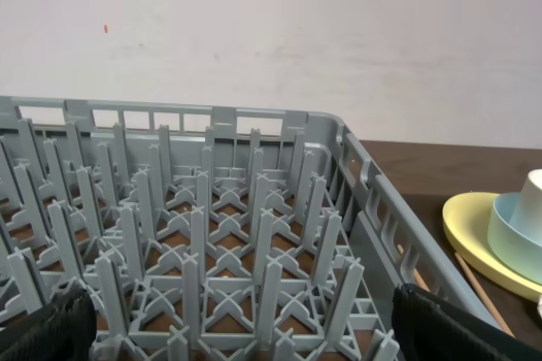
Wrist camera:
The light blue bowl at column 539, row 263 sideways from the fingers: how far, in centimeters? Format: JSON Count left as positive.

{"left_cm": -28.1}

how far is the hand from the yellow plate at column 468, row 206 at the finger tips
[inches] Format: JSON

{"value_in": 16.8}

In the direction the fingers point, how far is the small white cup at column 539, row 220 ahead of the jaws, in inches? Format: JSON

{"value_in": 7.8}

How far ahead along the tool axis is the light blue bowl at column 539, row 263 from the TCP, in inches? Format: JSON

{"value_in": 7.0}

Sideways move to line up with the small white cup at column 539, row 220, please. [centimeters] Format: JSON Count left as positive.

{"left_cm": -28.4}

